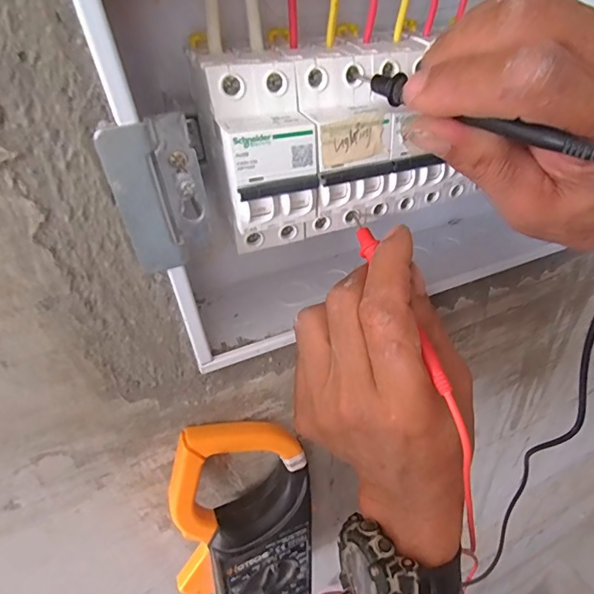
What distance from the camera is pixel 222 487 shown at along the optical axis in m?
0.301

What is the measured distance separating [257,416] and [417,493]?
0.347 ft

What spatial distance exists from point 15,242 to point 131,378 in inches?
3.20

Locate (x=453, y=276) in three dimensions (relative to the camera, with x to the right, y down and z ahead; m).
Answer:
(0.107, -0.013, 0.280)

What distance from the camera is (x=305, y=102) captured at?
193 millimetres

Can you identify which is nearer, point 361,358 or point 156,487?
point 361,358

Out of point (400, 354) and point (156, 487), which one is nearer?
point (400, 354)

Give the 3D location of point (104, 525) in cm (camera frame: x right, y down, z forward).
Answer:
(-11.2, 13.8, 27.9)

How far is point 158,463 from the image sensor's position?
265mm

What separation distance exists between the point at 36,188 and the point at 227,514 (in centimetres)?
22.0

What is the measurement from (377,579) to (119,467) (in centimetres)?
15.2

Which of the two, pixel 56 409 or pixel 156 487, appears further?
pixel 156 487

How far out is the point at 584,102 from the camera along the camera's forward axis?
12.9 centimetres

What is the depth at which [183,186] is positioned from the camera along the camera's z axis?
0.187 m

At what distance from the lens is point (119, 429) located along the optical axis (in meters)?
0.239

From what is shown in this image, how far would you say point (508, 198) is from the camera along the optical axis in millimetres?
179

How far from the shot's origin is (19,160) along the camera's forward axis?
16.1 cm

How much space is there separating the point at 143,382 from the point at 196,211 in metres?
0.092

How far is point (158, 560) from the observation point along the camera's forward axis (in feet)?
1.039

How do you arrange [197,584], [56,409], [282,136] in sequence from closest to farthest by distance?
[282,136]
[56,409]
[197,584]

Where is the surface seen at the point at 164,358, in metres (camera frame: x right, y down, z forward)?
(-0.063, 0.031, 0.228)

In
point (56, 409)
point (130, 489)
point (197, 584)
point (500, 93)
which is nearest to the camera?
point (500, 93)

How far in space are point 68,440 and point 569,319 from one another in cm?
38.5
